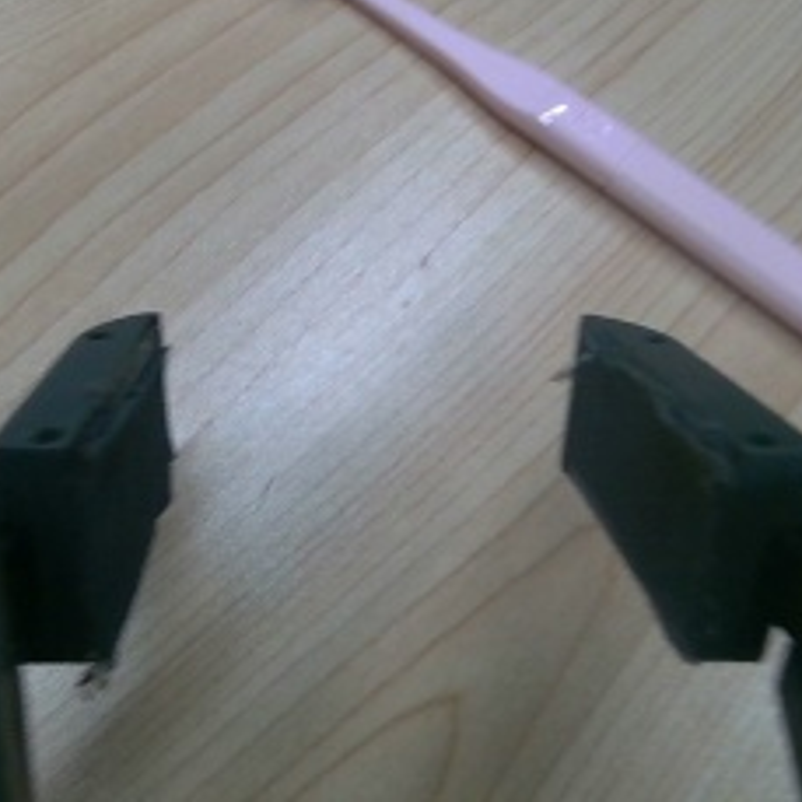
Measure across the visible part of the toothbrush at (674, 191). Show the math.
Physical span ≈ 1.3 cm
Edge pixels: (651, 224), (688, 172)
Span in the image = √((688 − 651)² + (224 − 172)²) = 64 px
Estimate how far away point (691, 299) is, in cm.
14.1
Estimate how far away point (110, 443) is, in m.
0.078
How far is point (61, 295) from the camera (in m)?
0.133
